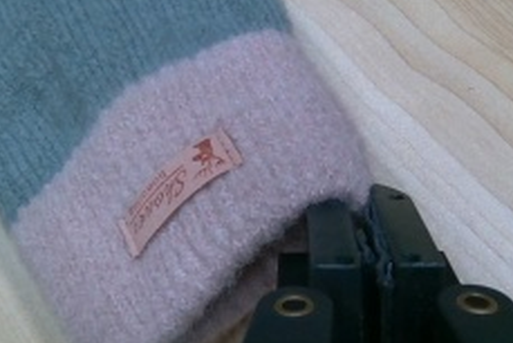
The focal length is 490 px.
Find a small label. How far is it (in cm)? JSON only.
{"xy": [180, 191], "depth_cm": 11.0}
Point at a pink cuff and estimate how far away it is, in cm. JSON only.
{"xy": [187, 225], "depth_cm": 10.5}
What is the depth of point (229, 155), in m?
0.113
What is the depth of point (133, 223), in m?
0.113
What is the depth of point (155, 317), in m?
0.100
